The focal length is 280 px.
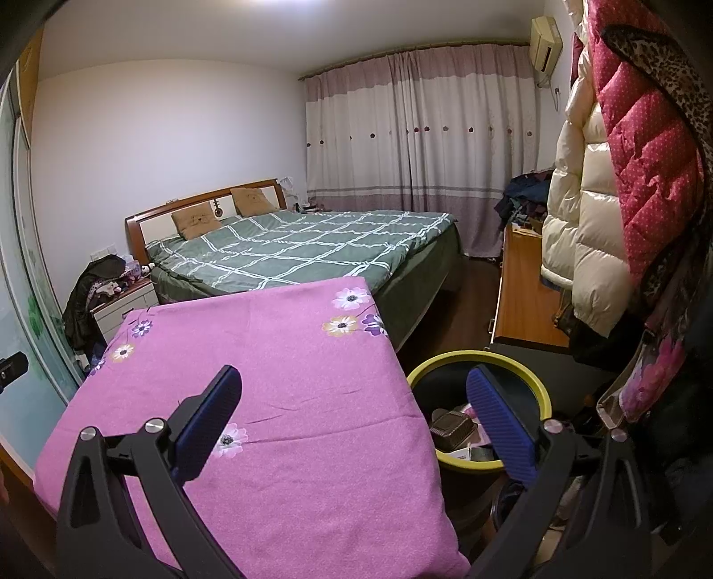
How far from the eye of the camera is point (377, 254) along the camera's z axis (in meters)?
1.336

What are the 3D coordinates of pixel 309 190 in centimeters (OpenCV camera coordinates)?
(-64.1, -146.4, 373.3)

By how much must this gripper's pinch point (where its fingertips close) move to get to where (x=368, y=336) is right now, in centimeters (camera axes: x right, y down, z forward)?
(2.4, 3.5, 31.5)

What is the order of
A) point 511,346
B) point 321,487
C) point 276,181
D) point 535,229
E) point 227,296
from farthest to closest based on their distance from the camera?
1. point 276,181
2. point 535,229
3. point 511,346
4. point 227,296
5. point 321,487

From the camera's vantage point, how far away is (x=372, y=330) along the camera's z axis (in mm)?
454

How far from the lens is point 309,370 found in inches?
15.06

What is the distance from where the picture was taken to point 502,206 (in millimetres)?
2068

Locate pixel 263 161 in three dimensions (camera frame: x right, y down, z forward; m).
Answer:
(-1.112, -1.611, 2.971)

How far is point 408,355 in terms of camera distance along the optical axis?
5.386ft

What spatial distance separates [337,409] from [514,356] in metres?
0.587

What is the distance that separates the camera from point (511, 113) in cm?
210.5

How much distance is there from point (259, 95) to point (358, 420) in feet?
12.123

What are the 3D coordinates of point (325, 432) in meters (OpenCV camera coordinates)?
(-0.031, 0.158, 0.280)

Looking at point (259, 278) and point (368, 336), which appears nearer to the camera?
point (368, 336)

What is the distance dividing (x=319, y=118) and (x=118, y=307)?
3291 millimetres

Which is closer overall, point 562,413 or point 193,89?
point 562,413

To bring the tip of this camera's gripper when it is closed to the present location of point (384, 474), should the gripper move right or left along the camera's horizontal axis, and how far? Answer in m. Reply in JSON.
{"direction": "right", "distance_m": 0.029}

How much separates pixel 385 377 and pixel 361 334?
10.8cm

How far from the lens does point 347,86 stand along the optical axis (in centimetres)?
281.4

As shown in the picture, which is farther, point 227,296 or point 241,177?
point 241,177

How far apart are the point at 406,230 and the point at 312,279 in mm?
898

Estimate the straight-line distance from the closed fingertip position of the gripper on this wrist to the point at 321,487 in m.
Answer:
0.177

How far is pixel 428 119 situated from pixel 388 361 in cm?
310.9

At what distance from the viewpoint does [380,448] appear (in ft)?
0.831

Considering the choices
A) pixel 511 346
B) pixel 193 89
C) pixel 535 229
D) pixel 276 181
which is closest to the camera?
pixel 511 346

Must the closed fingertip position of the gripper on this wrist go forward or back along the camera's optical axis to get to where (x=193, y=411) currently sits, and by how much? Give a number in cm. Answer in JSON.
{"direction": "back", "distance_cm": 5.2}

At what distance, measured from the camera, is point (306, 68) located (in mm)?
2772
